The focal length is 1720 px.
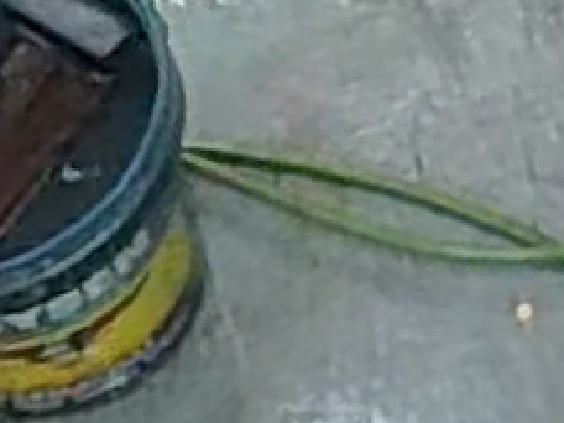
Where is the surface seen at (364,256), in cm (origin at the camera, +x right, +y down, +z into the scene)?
(7.5, 4.0, 156.6)

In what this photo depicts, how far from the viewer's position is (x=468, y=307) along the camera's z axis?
1525 mm

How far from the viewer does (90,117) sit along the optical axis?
135.2 cm

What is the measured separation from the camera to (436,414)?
1.48 meters

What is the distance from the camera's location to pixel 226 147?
64.22 inches

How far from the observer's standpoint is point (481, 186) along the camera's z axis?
1577mm

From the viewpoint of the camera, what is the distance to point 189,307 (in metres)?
1.55

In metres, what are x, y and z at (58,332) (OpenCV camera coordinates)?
(-0.169, 0.091, 1.341)

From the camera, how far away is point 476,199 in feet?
5.16

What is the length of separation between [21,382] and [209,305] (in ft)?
0.60

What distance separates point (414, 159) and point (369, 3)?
0.656 feet

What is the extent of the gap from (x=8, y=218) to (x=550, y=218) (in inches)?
19.59

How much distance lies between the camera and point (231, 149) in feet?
5.35

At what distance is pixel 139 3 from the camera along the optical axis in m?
1.34

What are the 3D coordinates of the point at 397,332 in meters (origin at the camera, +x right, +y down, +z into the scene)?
(0.102, 0.107, 1.528)
